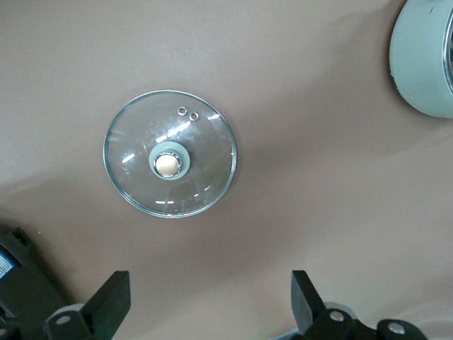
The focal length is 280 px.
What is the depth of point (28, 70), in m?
0.443
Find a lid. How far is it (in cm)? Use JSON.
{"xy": [170, 156], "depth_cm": 44.1}
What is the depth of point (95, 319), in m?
0.114
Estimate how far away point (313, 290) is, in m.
0.126
